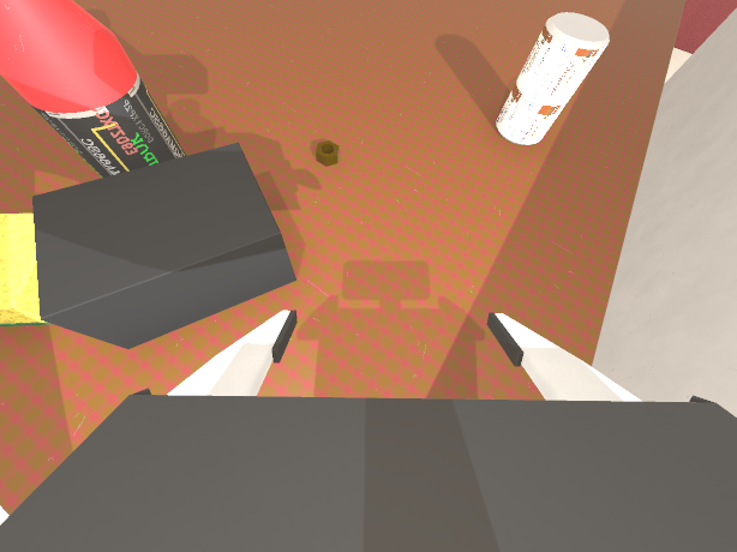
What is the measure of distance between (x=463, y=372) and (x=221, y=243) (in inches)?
8.69

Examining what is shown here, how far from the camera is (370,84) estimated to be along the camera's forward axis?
432 millimetres

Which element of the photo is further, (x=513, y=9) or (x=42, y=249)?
(x=513, y=9)

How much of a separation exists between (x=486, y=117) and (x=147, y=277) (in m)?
0.449

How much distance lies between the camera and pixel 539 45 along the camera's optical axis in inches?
12.38

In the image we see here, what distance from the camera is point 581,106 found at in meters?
0.448

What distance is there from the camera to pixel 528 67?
333mm

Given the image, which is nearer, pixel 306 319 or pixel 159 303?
pixel 159 303

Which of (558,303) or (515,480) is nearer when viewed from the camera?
(515,480)

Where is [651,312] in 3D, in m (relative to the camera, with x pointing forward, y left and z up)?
(0.465, -0.449, -0.058)

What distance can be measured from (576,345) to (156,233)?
36.3 cm

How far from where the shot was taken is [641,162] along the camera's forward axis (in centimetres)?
40.0

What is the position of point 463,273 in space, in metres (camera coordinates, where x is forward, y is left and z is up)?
(0.301, -0.098, 0.003)

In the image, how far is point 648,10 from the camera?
62.3 centimetres

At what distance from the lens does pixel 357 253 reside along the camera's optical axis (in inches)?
11.89

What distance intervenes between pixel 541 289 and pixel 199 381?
31.2 cm

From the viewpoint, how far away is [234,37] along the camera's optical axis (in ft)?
1.505
